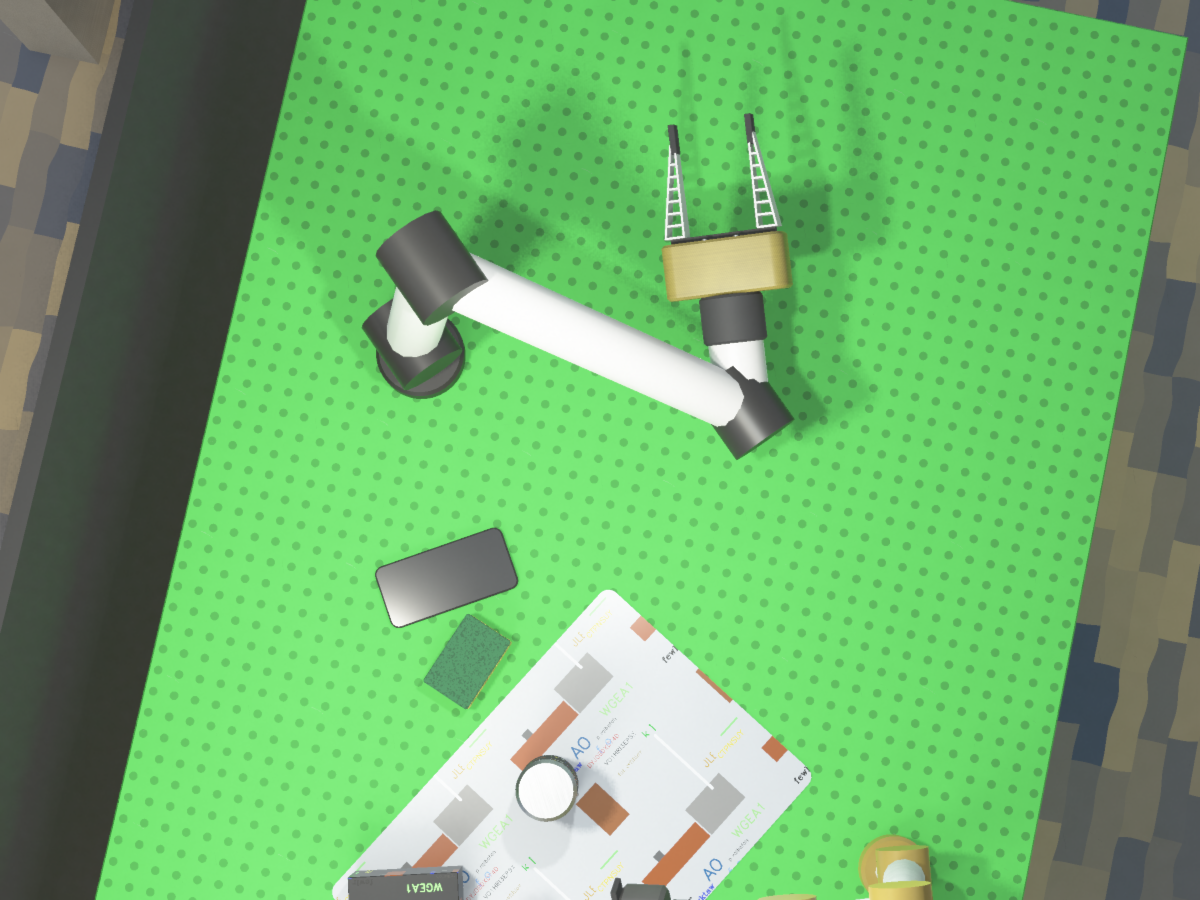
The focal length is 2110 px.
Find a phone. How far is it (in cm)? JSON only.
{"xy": [446, 577], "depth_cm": 238.9}
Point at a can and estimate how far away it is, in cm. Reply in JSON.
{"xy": [547, 788], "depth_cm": 225.1}
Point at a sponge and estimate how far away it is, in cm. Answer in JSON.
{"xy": [467, 661], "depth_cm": 235.1}
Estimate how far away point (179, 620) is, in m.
2.393
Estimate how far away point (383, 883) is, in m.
2.288
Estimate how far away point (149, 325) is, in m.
2.476
